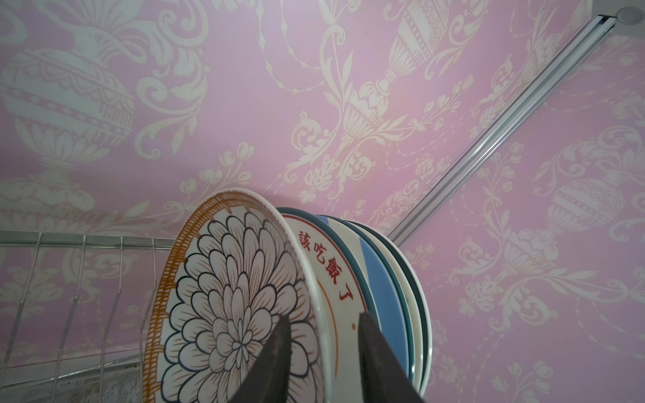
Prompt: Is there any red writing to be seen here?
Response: Yes, red Chinese characters.

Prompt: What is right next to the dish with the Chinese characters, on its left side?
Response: A plate with a dark-outlined flower petal pattern is next to it on the left.

Prompt: Find the real distance, not the image one, between pixel (170, 202) and the petal plate at (237, 314). Report lengths in mm. Number only.
Response: 192

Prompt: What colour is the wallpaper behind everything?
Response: The wallpaper is pink with a pale cream pattern.

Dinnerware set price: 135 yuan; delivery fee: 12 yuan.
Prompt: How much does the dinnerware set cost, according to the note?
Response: The dinnerware set costs 135 yuan.

Prompt: What is the distance between the camera and pixel (443, 375) (mm)? Number only.
Response: 482

